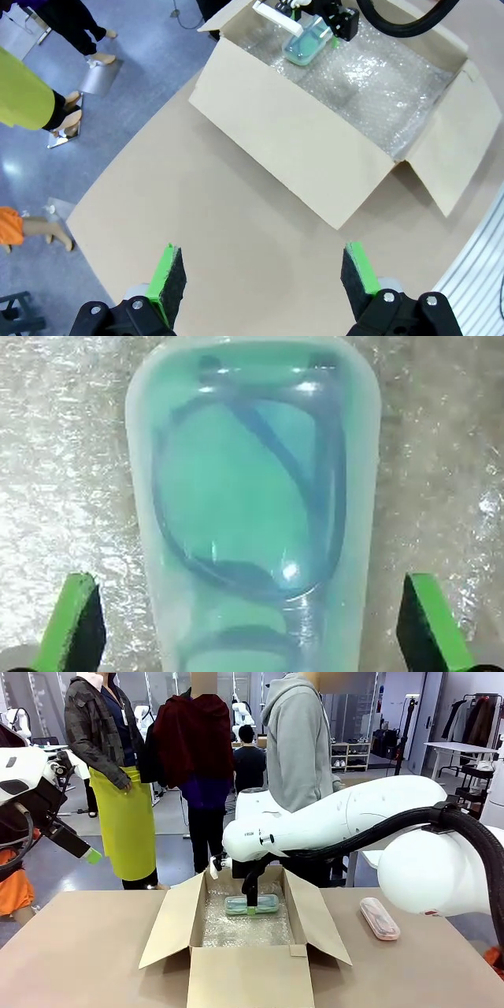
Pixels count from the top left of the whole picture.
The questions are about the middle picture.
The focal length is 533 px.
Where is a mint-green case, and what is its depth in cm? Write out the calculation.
Position in the image: (252, 575)
Edges: (142, 551), (369, 551)
Span in the image = 369 - 142 = 227 px
True span ≈ 6.4 cm
Distance = focal length × true span / span in the image = 533 × 6.4 / 227 = 15.0 cm
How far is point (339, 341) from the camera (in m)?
0.135
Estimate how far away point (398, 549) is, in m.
0.168
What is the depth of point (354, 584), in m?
0.150
